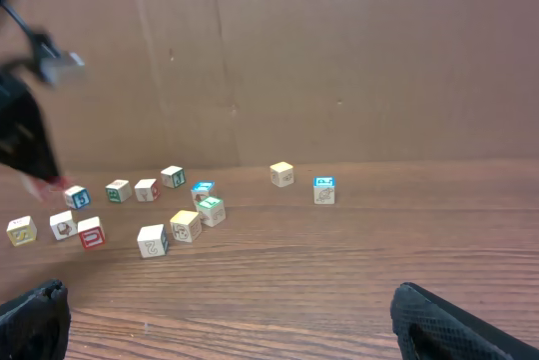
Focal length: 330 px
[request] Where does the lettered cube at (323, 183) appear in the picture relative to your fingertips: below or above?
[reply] The lettered cube at (323, 183) appears above the fingertips in the picture.
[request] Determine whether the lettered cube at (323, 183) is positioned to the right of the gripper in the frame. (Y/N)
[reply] Y
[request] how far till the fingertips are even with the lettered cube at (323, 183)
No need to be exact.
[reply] The lettered cube at (323, 183): 36cm.
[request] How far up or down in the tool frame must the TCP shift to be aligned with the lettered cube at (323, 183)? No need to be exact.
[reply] Move the gripper 13cm down.
